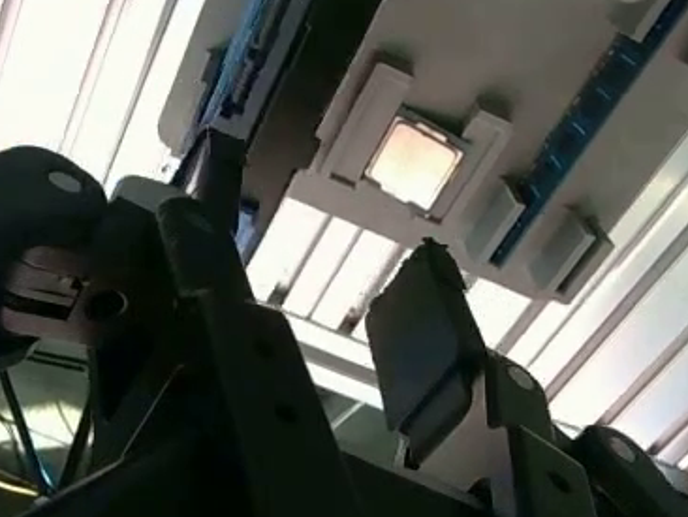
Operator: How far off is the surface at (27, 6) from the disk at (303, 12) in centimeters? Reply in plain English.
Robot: Just about 19.5 cm.
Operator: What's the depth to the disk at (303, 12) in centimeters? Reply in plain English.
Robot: It's roughly 15.5 cm from the lens.
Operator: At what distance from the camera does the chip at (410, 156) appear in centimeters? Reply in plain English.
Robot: Around 32.3 cm.
